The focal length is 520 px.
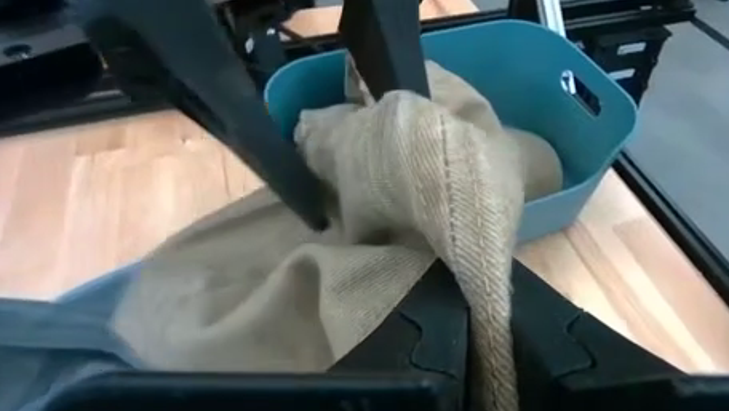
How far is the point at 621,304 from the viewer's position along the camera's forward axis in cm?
41.0

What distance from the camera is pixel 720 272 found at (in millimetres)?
414

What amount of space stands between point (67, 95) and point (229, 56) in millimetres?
67

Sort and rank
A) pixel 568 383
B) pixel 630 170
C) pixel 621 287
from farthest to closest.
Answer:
pixel 630 170
pixel 621 287
pixel 568 383

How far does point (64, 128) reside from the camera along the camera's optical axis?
596 millimetres

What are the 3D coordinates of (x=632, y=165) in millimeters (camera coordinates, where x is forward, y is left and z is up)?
(510, -280, 41)

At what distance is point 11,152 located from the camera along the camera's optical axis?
57.3 cm

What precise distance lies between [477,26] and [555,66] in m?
0.086

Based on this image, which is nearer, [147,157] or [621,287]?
[621,287]

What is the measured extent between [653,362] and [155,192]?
523 millimetres

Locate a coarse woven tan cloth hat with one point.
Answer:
(392, 207)

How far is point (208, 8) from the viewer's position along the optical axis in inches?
5.72

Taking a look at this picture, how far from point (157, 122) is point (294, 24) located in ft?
0.770

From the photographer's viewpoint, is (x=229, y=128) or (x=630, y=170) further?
(x=630, y=170)

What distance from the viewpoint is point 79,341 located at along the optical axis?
392 millimetres

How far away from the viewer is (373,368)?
2.32 inches

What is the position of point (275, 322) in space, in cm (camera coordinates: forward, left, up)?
(15.6, 2.5, -3.4)

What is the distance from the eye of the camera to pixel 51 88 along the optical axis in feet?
0.576
